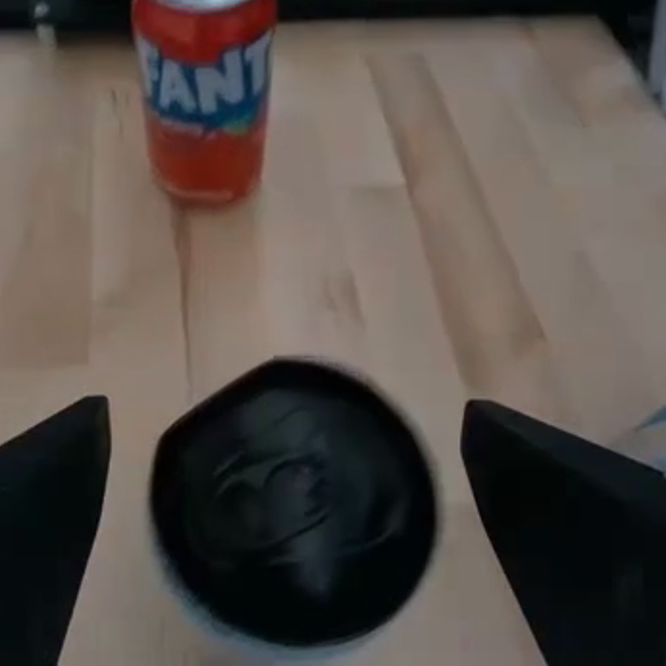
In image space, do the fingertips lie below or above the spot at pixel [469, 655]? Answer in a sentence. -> The fingertips appear above the spot at pixel [469, 655] in the photo.
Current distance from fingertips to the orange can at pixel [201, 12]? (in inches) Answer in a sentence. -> The orange can is located 8.3 inches from the end effector's fingertips.
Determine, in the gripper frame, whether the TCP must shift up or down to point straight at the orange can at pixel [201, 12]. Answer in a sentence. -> To aim directly at the orange can at pixel [201, 12], the end effector must shift, in its own frame, up.
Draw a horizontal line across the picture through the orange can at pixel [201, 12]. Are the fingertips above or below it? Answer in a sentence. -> The fingertips appear below the orange can at pixel [201, 12] in the picture.
